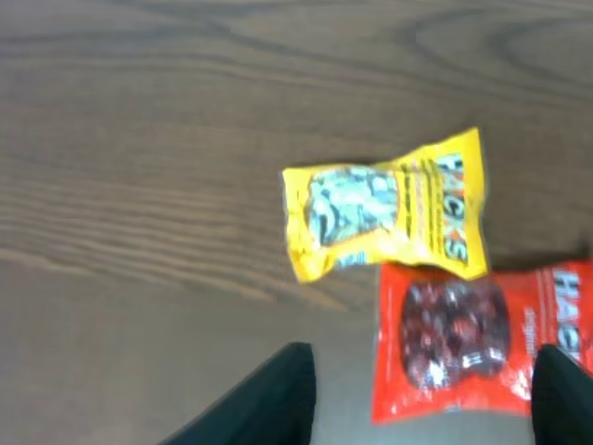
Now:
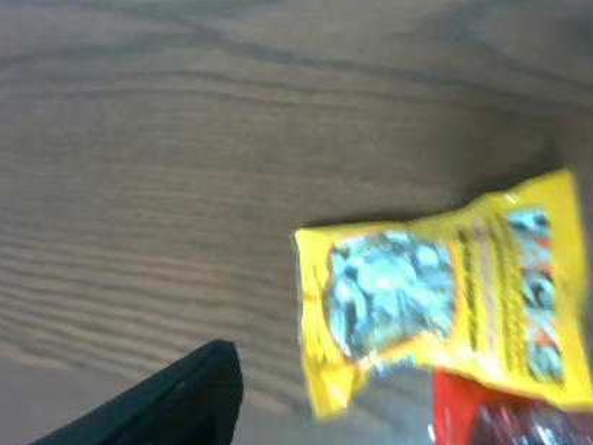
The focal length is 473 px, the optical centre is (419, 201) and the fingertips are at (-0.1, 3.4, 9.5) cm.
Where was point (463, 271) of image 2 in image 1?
[404, 190]
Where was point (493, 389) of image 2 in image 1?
[421, 265]
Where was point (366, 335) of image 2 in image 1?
[334, 233]
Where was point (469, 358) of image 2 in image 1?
[405, 243]
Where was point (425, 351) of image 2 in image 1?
[375, 241]
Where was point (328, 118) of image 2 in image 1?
[310, 93]
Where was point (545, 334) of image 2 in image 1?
[457, 233]
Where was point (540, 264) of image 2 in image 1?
[455, 190]
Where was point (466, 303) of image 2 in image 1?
[405, 209]
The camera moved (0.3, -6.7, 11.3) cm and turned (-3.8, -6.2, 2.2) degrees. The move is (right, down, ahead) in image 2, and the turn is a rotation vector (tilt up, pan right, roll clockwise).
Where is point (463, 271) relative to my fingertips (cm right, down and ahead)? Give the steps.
Match in image 1: (404, 190)
Lens distortion: small
With the camera's turn undone = (404, 190) rotated by (3.8, 6.2, -2.2) degrees = (454, 158)
Shift in y = 158 - 271 = -113 px
Pixels from centre = 158 - 201 = -43 px
Depth = (focal length * move down - pixels from centre * move ahead) / shift = (473 * (-6.7) - (-43) * 11.3) / (-113) = (-3169.1 - (-485.9)) / (-113) = -2683.2 / (-113) = 23.7 cm
Right of the camera = (x - centre x) * depth / focal length = (463 - 419) * 23.7 / 473 = 2.2 cm
Down from the camera = (y - centre y) * depth / focal length = (271 - 201) * 23.7 / 473 = 3.5 cm
From the fingertips = (right, down, depth) - fingertips = (2.2, 3.5, 23.7) - (-0.1, 3.4, 9.5) = (2.3, 0.1, 14.2) cm
Between the fingers? no
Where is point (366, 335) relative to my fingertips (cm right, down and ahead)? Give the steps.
Match in image 1: (334, 233)
Lens distortion: small
With the camera's turn undone = (334, 233) rotated by (3.8, 6.2, -2.2) degrees = (387, 204)
Shift in y = 204 - 335 = -131 px
Pixels from centre = 204 - 201 = 3 px
Depth = (focal length * move down - pixels from centre * move ahead) / shift = (473 * (-6.7) - 3 * 11.3) / (-131) = (-3169.1 - 33.9) / (-131) = -3203 / (-131) = 24.5 cm
Right of the camera = (x - centre x) * depth / focal length = (366 - 419) * 24.5 / 473 = -2.7 cm
Down from the camera = (y - centre y) * depth / focal length = (335 - 201) * 24.5 / 473 = 6.9 cm
From the fingertips = (right, down, depth) - fingertips = (-2.7, 6.9, 24.5) - (-0.1, 3.4, 9.5) = (-2.6, 3.5, 15.0) cm
Between the fingers? no
